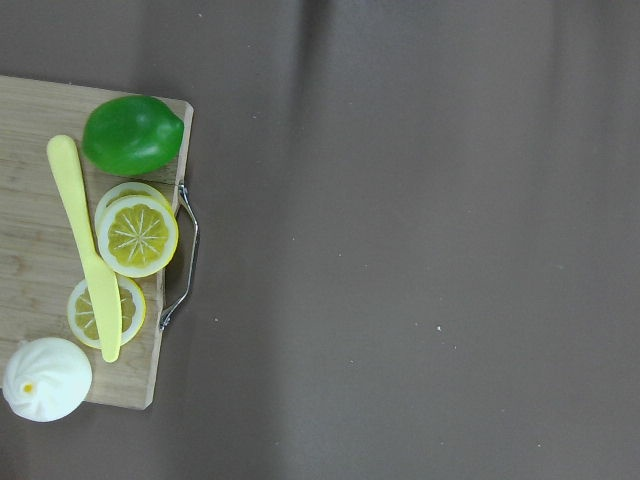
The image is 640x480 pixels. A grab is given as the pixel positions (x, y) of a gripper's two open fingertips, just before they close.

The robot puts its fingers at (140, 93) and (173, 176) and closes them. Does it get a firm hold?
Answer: Yes

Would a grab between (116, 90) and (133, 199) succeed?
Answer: Yes

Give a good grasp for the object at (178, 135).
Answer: [[126, 92], [144, 191]]

